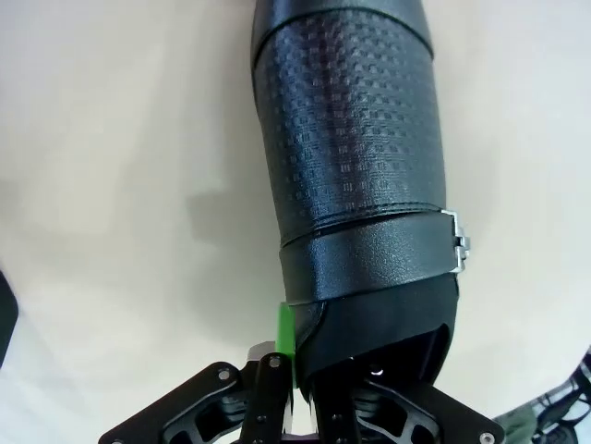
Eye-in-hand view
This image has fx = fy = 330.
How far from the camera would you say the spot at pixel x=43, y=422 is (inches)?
The camera sees the spot at pixel x=43, y=422 at a depth of 11.7 inches.
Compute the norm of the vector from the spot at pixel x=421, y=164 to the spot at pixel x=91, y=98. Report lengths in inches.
In the real scene, the spot at pixel x=421, y=164 and the spot at pixel x=91, y=98 are separated by 6.4 inches, point to point.
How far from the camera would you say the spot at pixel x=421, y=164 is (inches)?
From where the picture was taken, the spot at pixel x=421, y=164 is about 4.0 inches away.
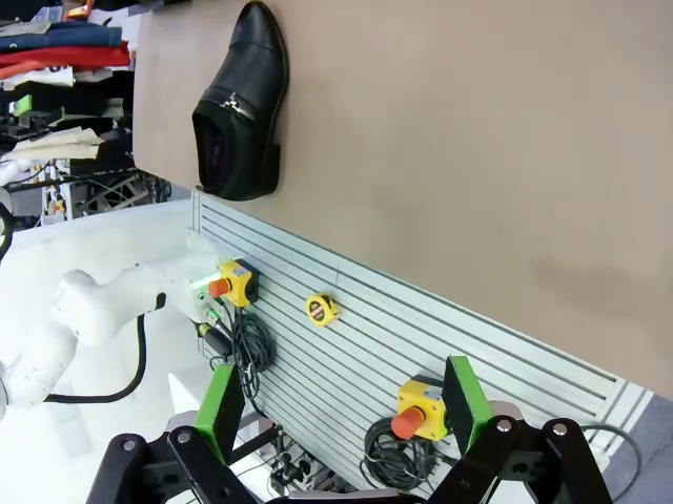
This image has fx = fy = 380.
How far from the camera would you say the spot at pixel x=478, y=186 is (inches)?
The camera sees the spot at pixel x=478, y=186 at a depth of 12.9 inches.
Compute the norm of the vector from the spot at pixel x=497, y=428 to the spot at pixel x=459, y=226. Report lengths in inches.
In the real scene, the spot at pixel x=497, y=428 and the spot at pixel x=459, y=226 are separated by 11.0 inches, point to point.
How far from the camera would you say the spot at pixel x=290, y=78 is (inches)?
From where the picture was taken, the spot at pixel x=290, y=78 is about 17.6 inches away.
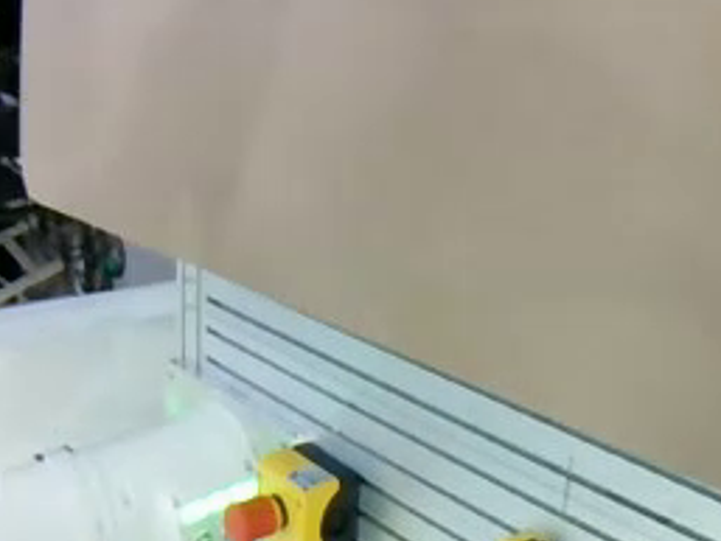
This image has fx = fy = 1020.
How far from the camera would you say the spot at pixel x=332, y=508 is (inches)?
The camera sees the spot at pixel x=332, y=508 at a depth of 32.1 inches.
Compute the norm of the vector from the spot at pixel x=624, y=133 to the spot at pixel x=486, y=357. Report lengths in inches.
In the real scene, the spot at pixel x=624, y=133 and the spot at pixel x=486, y=357 are separated by 5.3 inches, point to point.
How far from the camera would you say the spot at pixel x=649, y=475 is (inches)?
From where the picture was taken, the spot at pixel x=649, y=475 is about 23.1 inches away.
